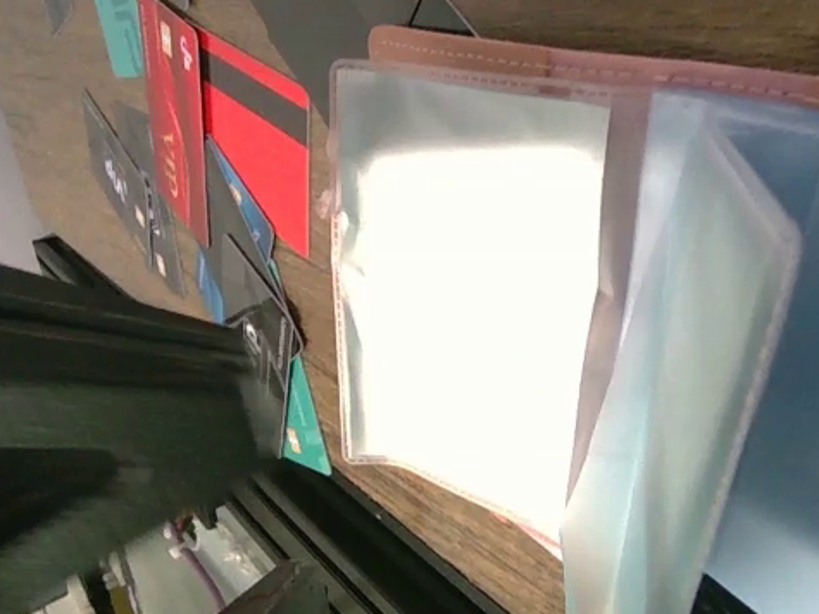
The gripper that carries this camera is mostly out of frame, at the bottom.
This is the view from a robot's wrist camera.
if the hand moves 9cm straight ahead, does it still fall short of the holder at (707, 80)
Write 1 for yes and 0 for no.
0
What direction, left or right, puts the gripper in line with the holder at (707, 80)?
For the holder at (707, 80), it's right.
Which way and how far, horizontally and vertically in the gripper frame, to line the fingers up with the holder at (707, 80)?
You'd move 3.2cm right and 6.7cm up.
